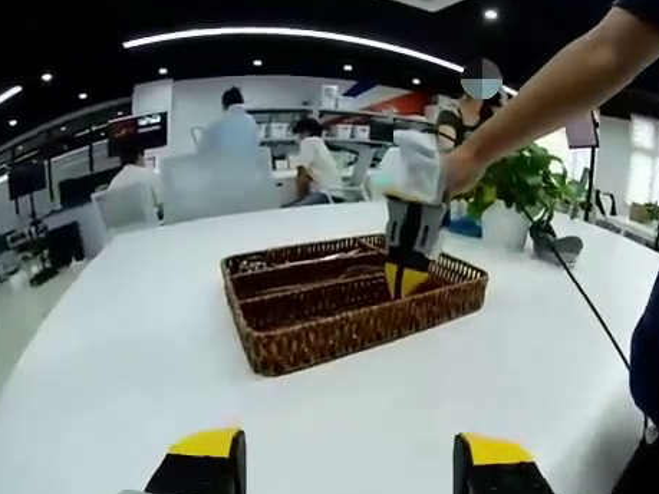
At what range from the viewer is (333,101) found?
14.866 ft

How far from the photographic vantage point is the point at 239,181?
1125 millimetres

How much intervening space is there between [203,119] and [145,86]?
1.325 metres

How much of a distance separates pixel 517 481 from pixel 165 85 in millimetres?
5712

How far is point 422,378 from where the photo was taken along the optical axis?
274 millimetres

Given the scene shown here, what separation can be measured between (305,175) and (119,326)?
2.289 metres

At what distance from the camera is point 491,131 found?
1.017 feet

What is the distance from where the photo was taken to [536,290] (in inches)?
17.99

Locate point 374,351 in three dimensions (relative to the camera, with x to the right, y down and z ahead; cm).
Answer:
(4.9, 11.6, 32.2)

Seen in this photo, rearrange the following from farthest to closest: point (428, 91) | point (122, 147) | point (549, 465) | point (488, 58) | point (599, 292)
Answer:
point (428, 91) > point (488, 58) > point (122, 147) > point (599, 292) > point (549, 465)

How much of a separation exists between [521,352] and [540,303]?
0.169 m

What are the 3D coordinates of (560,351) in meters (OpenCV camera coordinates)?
(0.297, 0.125, 0.289)

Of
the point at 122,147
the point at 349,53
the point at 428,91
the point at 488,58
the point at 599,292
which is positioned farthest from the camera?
the point at 428,91

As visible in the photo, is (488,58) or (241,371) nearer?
(241,371)

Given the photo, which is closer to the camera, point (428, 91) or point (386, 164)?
point (386, 164)

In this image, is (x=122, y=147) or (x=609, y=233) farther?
(x=122, y=147)

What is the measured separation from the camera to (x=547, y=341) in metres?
0.313

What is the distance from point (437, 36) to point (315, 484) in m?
4.523

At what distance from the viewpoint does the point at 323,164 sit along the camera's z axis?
249.4 centimetres

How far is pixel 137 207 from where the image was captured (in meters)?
1.602

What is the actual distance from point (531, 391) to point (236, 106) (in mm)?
2568

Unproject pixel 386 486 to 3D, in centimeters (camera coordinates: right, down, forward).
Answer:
(3.8, 16.7, 16.2)

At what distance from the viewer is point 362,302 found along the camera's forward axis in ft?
1.344
